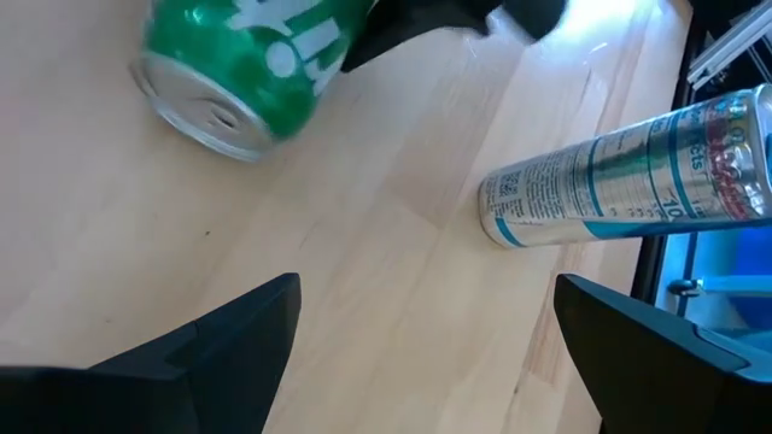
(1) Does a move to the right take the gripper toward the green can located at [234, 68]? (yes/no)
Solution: No.
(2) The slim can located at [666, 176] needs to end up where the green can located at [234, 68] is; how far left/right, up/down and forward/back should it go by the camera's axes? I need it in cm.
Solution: 16.3 centimetres to the left, 3.3 centimetres up and 2.5 centimetres back.
